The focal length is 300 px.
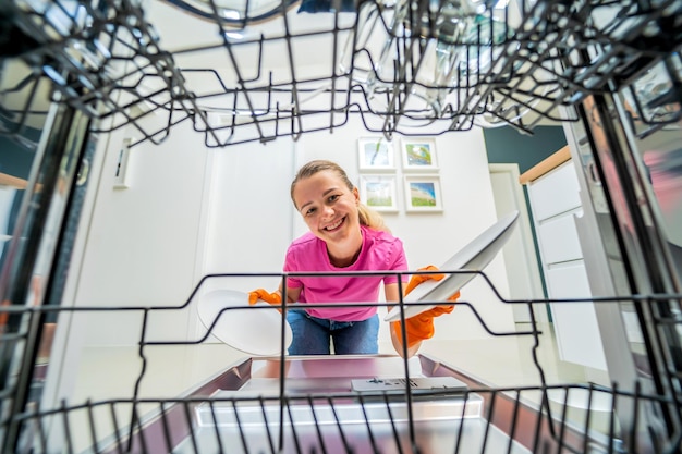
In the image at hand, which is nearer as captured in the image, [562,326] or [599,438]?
[599,438]

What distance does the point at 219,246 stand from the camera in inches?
85.8

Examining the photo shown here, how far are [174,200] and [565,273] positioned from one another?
2369 millimetres

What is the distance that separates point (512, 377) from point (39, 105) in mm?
1357

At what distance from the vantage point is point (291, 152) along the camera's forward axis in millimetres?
2379

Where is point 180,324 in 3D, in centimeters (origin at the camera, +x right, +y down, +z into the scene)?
(-108, 66, 200)

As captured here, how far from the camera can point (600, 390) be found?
0.82 feet

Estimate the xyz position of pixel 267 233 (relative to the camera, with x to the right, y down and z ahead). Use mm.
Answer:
(-546, 49, 2211)

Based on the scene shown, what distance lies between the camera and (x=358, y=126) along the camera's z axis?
2.39 m

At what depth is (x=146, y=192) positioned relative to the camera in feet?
7.20

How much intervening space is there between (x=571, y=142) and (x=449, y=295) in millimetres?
206

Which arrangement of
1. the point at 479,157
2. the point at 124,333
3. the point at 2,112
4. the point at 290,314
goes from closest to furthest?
1. the point at 2,112
2. the point at 290,314
3. the point at 124,333
4. the point at 479,157

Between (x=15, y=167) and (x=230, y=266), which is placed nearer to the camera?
(x=15, y=167)

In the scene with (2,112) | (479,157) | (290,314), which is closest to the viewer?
(2,112)

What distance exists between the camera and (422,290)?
13.2 inches

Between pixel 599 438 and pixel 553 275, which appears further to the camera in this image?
pixel 553 275

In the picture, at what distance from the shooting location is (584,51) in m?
0.28

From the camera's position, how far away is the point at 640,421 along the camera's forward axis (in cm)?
24

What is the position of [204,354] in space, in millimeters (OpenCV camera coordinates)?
(-731, 681, 1592)

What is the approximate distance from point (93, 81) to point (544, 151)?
136 inches

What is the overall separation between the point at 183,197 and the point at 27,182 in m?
2.16

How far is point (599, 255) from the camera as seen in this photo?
0.28 m

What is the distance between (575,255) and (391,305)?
121 cm
